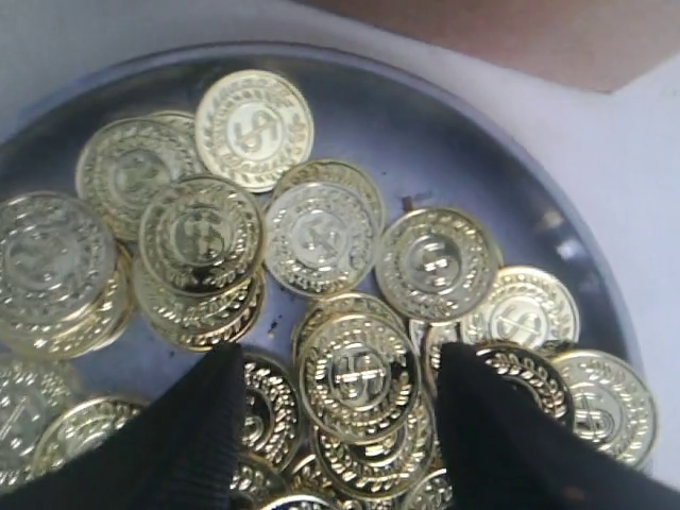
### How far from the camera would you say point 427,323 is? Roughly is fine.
15cm.

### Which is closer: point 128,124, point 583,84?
Point 128,124.

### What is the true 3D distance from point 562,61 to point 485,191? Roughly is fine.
5cm.

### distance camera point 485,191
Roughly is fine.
15cm.

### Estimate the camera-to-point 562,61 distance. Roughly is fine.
16cm.

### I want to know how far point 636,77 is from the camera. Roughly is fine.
16cm.

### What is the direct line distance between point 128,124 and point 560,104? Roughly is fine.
13cm.

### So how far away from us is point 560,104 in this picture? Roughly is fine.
17cm.

